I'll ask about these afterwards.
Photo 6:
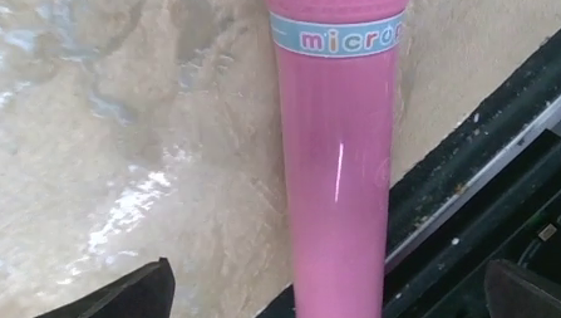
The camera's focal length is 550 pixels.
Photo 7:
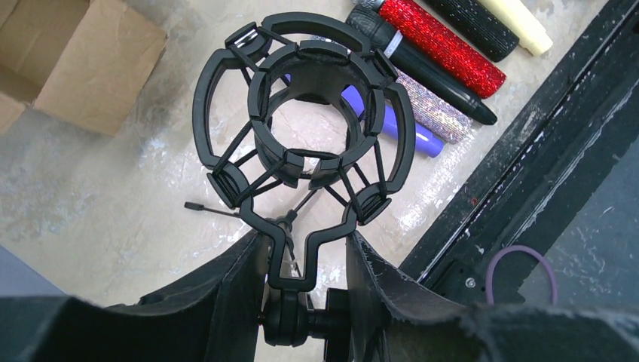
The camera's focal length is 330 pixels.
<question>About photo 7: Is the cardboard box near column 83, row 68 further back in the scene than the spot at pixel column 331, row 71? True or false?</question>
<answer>true</answer>
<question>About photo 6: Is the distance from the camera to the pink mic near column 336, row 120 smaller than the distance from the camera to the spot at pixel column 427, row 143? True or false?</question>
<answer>true</answer>
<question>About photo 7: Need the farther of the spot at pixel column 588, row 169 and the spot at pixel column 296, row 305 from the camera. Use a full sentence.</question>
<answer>Of the spot at pixel column 588, row 169 and the spot at pixel column 296, row 305, the one sitting further away is the spot at pixel column 588, row 169.</answer>
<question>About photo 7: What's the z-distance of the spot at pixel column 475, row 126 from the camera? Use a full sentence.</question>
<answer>Looking through the camera, the spot at pixel column 475, row 126 is about 44.8 centimetres away.</answer>
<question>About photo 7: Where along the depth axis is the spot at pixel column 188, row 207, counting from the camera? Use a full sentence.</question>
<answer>From the lens, the spot at pixel column 188, row 207 is about 41.9 centimetres away.</answer>
